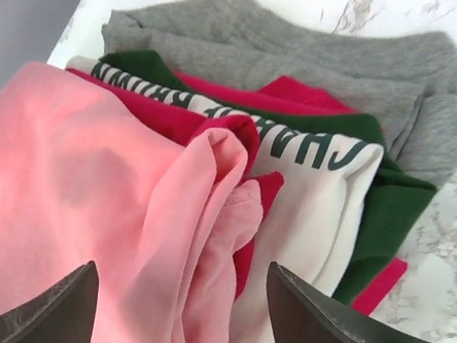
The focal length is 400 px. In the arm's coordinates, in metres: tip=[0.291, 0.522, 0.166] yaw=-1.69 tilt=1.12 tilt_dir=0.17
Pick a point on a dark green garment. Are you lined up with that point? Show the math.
Dark green garment: at (397, 198)
Spot straight below the gripper: (224, 277)
Gap right in the image ≈ 0.070 m
Gap up in the image ≈ 0.036 m
Image right, in the arm's axes = (cos(yaw), sin(yaw)) = (cos(-1.69), sin(-1.69)) = (-0.119, -0.993)
Image up, in the arm's axes = (-sin(yaw), cos(yaw)) = (0.993, -0.119)
Move = gap right × image right + gap up × image up = 0.070 × (-0.119, -0.993) + 0.036 × (0.993, -0.119) = (0.027, -0.074) m
Goal = tip + move = (0.291, 0.522) + (0.027, -0.074) = (0.318, 0.448) m
Length of the move = √(0.027² + (-0.074)²) = 0.079 m
Lined up (within 0.02 m)? 0.079 ≥ 0.02, so no
